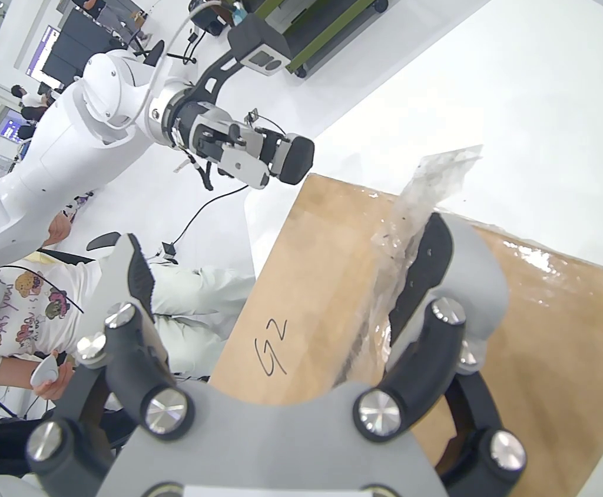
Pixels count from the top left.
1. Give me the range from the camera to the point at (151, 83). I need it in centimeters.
26.3
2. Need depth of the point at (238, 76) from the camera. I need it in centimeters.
199.8
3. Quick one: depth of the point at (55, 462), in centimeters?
5.4
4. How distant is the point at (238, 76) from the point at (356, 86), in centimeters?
118.0
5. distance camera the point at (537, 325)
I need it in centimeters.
14.0
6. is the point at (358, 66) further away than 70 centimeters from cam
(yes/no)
Yes.
